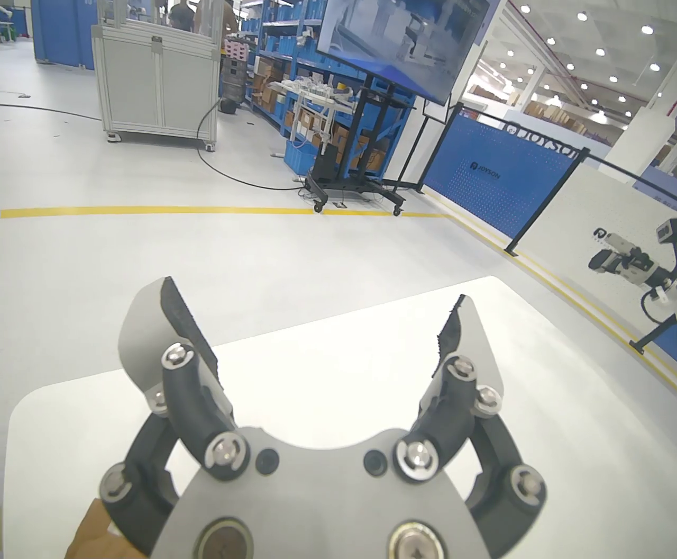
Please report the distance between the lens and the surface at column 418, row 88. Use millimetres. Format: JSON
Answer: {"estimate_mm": 2020}
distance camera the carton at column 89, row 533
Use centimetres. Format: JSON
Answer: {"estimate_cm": 15.9}
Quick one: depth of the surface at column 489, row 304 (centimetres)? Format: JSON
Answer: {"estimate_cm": 62.1}
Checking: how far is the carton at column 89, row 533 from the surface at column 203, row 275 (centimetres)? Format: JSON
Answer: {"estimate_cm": 119.8}
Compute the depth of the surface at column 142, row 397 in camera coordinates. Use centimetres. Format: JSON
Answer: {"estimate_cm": 24.6}
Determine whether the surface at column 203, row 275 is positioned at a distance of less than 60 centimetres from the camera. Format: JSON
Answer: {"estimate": false}
